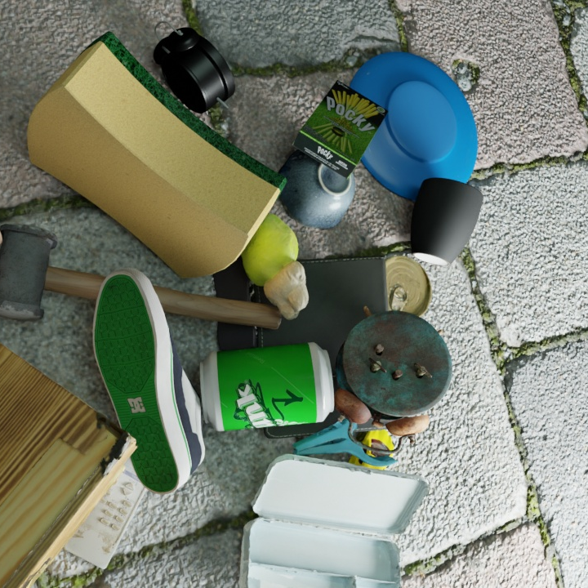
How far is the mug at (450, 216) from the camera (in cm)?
101.1
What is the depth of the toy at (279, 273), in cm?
83.4
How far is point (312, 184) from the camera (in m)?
0.924
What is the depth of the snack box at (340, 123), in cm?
95.5
